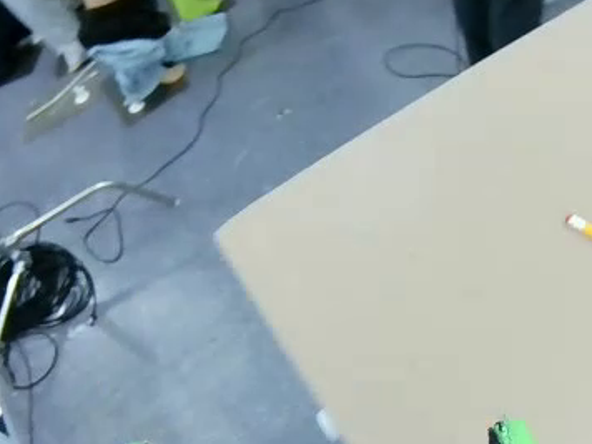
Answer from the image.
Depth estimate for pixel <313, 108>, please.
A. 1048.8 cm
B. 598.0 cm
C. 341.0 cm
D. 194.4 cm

D

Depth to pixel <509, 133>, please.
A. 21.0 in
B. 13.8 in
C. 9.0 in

A

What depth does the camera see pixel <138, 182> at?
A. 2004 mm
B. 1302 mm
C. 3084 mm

A

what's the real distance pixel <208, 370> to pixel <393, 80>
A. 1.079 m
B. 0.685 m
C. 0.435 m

A

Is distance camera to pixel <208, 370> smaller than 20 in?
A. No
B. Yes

A

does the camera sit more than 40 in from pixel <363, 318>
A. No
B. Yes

A

